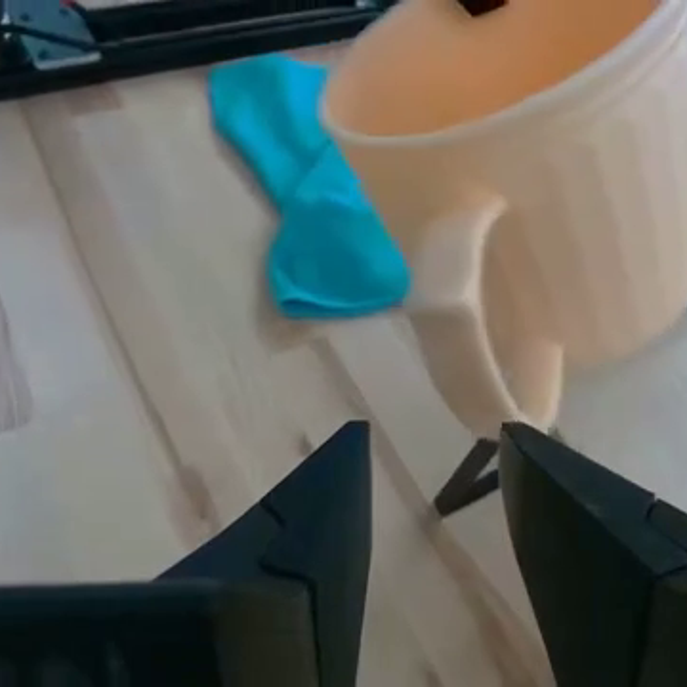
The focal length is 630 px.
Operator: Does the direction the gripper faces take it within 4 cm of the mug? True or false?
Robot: False.
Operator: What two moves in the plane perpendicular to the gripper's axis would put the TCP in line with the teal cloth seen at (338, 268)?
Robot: Left 4.8 cm; down 4.8 cm.
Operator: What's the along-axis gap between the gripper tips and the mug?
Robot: About 2.2 cm.
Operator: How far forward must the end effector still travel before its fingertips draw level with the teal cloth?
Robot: About 32.4 cm.
